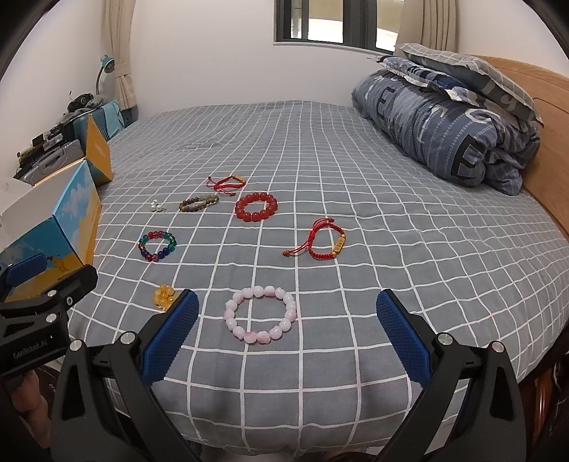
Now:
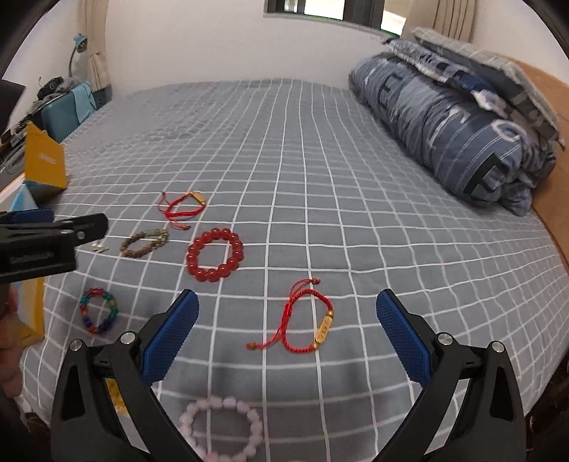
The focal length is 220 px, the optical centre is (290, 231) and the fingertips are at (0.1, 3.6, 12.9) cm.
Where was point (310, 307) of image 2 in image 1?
[328, 233]
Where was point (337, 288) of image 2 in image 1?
[347, 225]
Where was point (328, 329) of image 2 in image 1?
[342, 244]
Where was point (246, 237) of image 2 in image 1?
[278, 198]
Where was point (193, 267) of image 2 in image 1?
[241, 212]
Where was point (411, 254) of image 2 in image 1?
[403, 208]
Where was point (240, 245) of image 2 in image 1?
[275, 201]
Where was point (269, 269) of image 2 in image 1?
[296, 214]
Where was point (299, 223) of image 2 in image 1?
[316, 190]
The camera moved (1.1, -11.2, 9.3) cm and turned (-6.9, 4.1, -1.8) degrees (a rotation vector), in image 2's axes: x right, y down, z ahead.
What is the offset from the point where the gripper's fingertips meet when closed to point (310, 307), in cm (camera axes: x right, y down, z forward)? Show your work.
In image 1: (328, 233)
Lens distortion: small
Without the rotation = (328, 233) rotated by (6.9, -4.1, 1.8) degrees = (312, 207)
Parallax in y = 207 − 307 = -100 px
Pixels from centre = 207 − 231 = -24 px
Depth = (focal length × move down − pixels from centre × move ahead) / parallax = (220 × (-11.2) − (-24) × 9.3) / (-100) = (-2464 − (-223.2)) / (-100) = -2240.8 / (-100) = 22.4 cm
Right of the camera ≈ 2.1 cm
Down from the camera ≈ 8.1 cm
Offset = (right, down, depth) − fingertips = (2.1, 8.1, 22.4) − (0.1, 3.6, 12.9) = (2.0, 4.5, 9.5) cm
Between the fingers? no
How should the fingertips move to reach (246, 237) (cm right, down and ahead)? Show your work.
In image 1: (278, 198)
Lens distortion: small
Without the rotation = (278, 198) rotated by (6.9, -4.1, 1.8) degrees = (263, 169)
Parallax in y = 169 − 237 = -68 px
Pixels from centre = 169 − 231 = -62 px
Depth = (focal length × move down − pixels from centre × move ahead) / parallax = (220 × (-11.2) − (-62) × 9.3) / (-68) = (-2464 − (-576.6)) / (-68) = -1887.4 / (-68) = 27.8 cm
Right of the camera ≈ -5.7 cm
Down from the camera ≈ 0.7 cm
Offset = (right, down, depth) − fingertips = (-5.7, 0.7, 27.8) − (0.1, 3.6, 12.9) = (-5.8, -2.9, 14.9) cm
Between the fingers? no
